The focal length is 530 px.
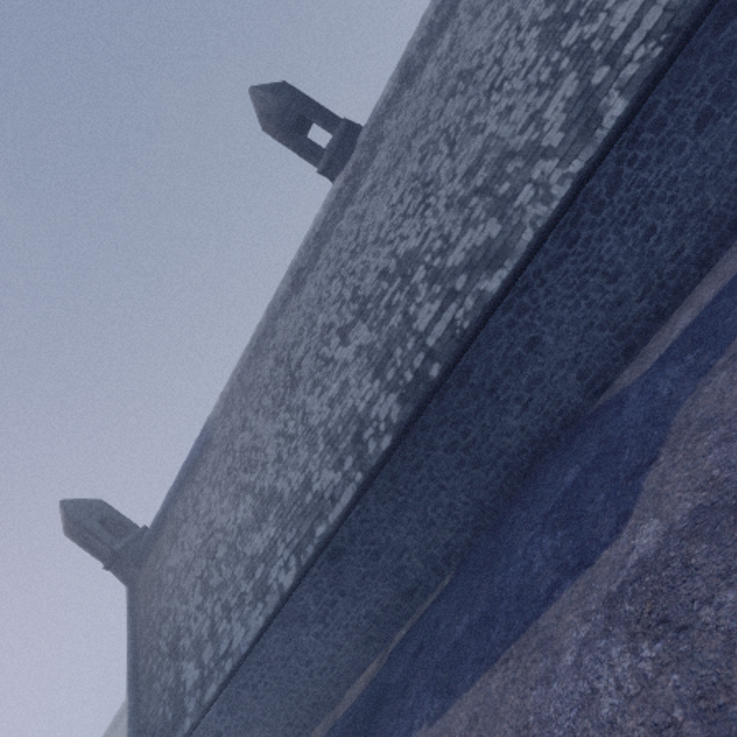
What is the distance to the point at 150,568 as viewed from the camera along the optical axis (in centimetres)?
2176

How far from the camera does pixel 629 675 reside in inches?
181

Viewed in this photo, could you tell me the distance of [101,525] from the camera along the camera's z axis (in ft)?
77.3

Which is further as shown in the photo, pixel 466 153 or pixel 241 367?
pixel 241 367

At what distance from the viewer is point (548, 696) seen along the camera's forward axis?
554cm

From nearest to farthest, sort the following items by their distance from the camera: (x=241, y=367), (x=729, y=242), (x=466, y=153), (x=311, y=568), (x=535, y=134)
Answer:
(x=729, y=242) → (x=535, y=134) → (x=466, y=153) → (x=311, y=568) → (x=241, y=367)

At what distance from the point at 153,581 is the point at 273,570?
9536mm

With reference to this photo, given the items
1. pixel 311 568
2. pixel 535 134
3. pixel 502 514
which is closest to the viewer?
pixel 535 134

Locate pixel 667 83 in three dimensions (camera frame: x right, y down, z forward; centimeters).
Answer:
(505, -481, 868)

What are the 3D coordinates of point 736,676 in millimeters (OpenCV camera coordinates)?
(2665, 2231, 3601)

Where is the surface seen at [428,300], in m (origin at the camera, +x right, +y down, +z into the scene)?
(1.38, -1.53, 11.79)

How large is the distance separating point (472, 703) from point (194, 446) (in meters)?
16.6

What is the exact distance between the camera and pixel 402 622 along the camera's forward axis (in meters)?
12.9

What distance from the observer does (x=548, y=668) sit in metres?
5.88

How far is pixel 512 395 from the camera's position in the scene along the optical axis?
1072 centimetres

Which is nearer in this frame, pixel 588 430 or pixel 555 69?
pixel 588 430

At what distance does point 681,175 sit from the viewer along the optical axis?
29.3ft

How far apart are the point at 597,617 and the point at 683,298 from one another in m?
6.41

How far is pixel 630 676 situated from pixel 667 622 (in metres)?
0.59

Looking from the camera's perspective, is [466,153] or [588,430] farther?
[466,153]

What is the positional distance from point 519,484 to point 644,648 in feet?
21.5

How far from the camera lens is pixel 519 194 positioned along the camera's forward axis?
10.4 meters

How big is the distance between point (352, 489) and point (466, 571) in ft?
10.3
